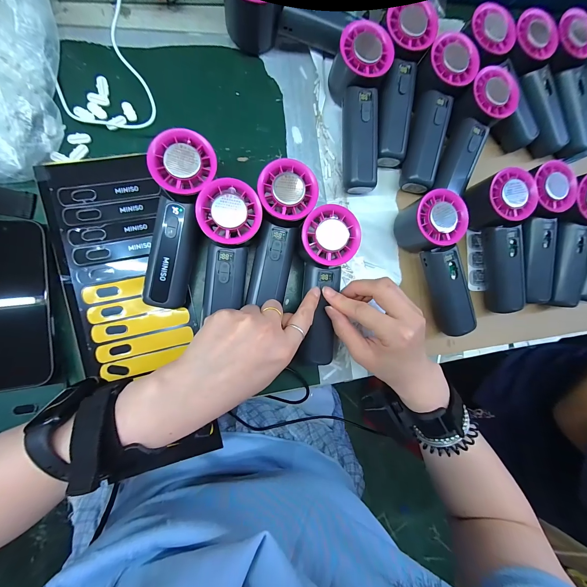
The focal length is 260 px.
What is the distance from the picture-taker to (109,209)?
261mm

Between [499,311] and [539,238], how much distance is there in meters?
0.10

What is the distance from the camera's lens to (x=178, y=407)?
174mm

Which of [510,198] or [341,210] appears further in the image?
[510,198]

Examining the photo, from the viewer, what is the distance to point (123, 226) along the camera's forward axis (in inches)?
10.35

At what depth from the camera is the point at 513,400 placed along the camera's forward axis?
1.526ft

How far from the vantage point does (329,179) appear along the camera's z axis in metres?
0.30

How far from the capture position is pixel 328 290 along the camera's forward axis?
25.1 centimetres

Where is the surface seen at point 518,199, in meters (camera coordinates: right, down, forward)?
(0.241, -0.101, 0.278)

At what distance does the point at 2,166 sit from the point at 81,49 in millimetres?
151

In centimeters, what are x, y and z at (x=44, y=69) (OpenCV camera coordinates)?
(-23.5, -21.1, 24.5)

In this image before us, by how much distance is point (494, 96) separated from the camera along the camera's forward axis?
0.937ft

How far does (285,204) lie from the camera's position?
24.3 cm

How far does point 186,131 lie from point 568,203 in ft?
1.35

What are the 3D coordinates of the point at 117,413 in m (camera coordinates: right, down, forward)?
(-0.116, 0.079, 0.171)

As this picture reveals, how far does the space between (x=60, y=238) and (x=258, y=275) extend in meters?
0.19

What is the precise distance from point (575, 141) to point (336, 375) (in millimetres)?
425

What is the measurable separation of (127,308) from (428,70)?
40.8cm

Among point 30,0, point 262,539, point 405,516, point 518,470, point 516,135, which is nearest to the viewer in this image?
point 262,539

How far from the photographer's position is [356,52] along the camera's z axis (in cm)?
26.5

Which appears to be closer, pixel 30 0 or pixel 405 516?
pixel 30 0

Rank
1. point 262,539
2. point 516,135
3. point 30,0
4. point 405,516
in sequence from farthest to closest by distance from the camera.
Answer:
point 405,516, point 516,135, point 30,0, point 262,539

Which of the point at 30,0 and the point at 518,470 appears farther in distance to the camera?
the point at 518,470
